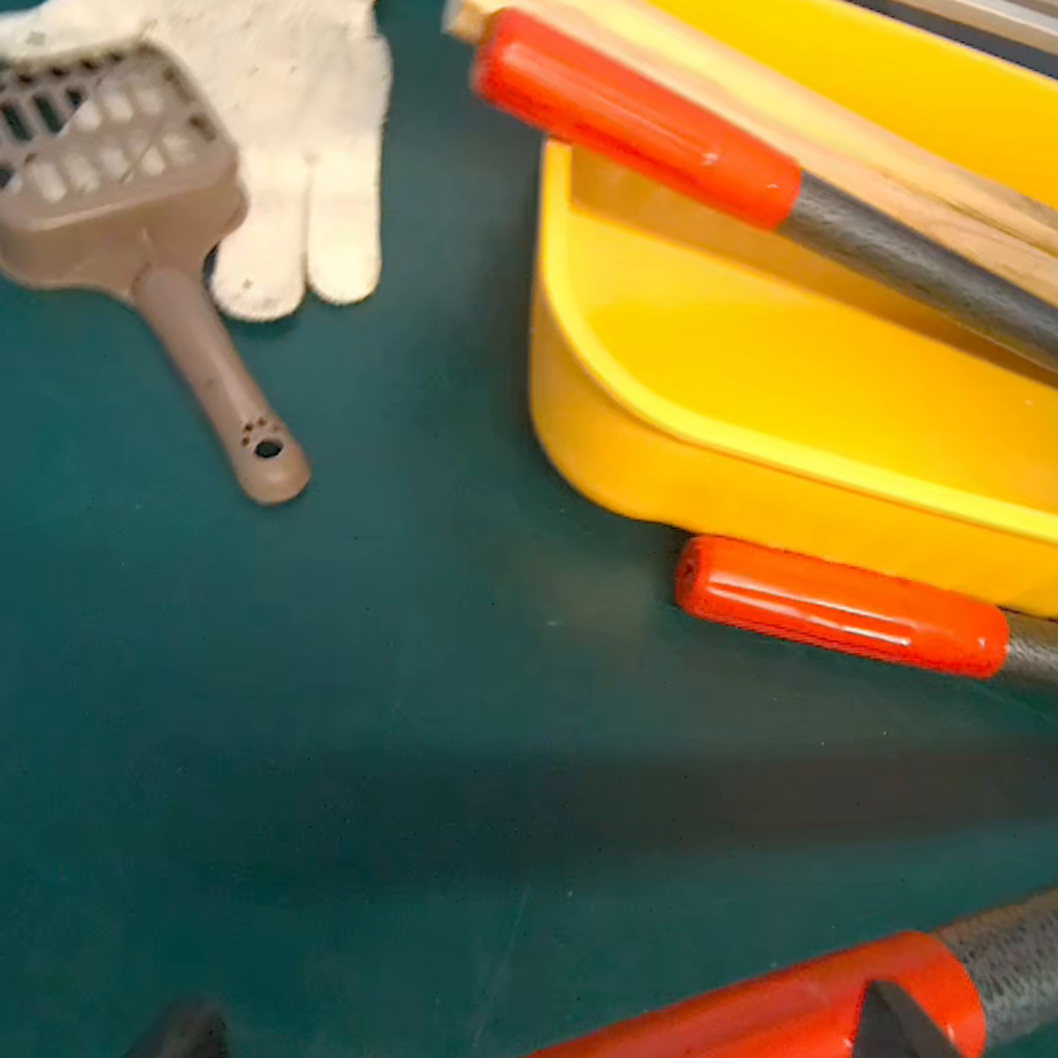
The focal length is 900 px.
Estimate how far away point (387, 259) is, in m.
0.335
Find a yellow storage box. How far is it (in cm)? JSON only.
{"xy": [790, 396], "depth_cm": 35.5}
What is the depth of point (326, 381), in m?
0.301
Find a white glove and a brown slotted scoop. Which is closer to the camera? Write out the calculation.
White glove: pixel (262, 4), depth ≈ 37.1 cm
Brown slotted scoop: pixel (91, 161), depth ≈ 28.9 cm
Comparison: 28.9 < 37.1
Closer: brown slotted scoop
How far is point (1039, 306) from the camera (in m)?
0.346
